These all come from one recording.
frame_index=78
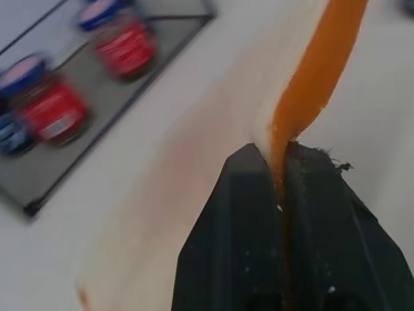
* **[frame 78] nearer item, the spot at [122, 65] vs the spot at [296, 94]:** the spot at [296, 94]
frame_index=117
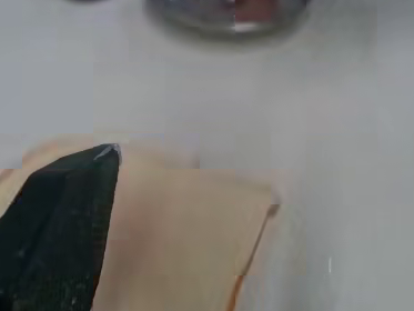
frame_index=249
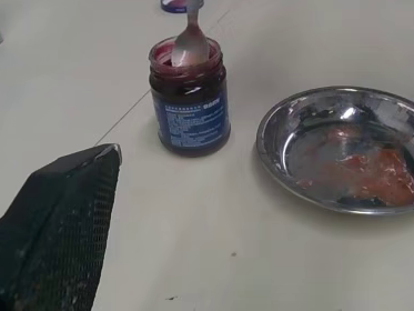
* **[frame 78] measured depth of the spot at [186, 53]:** 46.0 cm
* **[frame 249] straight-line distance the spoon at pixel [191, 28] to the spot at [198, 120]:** 6.6 cm
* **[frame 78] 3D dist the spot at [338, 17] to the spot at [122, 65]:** 38.1 cm
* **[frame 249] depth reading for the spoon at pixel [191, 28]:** 31.0 cm
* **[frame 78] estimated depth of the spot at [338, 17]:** 9.4 cm
